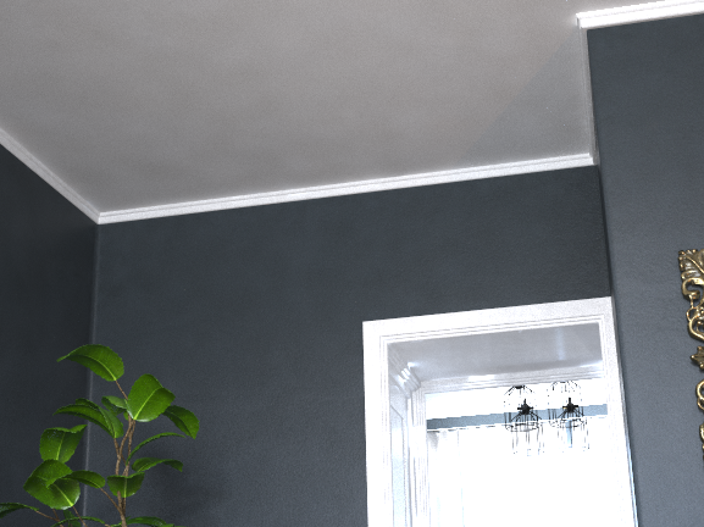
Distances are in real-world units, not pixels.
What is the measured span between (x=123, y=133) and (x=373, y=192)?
1201 mm

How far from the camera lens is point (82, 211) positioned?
5.44 meters

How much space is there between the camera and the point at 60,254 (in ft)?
17.0

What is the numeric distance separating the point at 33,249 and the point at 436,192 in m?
1.85

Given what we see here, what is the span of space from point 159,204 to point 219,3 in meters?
1.75

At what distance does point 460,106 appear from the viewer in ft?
15.2

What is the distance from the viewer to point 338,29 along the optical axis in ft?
13.4

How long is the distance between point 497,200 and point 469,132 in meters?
0.42

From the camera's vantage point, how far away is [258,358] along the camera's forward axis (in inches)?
201

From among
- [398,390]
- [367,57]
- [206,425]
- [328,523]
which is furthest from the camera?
[398,390]

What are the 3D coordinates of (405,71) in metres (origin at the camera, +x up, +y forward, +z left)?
(0.77, 4.37, -0.22)

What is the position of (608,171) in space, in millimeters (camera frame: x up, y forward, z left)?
(326, 3786, -904)

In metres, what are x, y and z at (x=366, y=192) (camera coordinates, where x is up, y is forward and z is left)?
(0.34, 5.28, -0.07)

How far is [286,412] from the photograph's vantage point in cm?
498

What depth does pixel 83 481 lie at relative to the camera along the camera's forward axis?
381cm

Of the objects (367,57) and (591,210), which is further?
(591,210)

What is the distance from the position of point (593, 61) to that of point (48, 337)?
2684mm

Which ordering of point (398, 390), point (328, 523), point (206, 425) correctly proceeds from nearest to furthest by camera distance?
point (328, 523) → point (206, 425) → point (398, 390)

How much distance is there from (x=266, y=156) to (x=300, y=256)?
52 cm

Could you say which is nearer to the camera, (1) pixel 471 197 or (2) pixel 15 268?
(2) pixel 15 268

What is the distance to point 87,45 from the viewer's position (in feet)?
13.7

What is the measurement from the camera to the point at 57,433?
394 cm

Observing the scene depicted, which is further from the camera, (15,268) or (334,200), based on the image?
(334,200)
